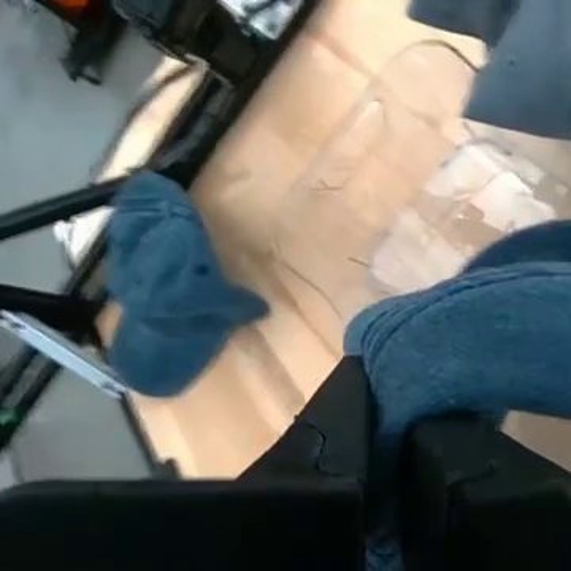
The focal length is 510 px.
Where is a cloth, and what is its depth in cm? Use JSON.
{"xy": [184, 303], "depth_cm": 44.2}
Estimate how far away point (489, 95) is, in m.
0.234
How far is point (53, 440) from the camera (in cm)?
208.0
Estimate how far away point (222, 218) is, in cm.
54.7
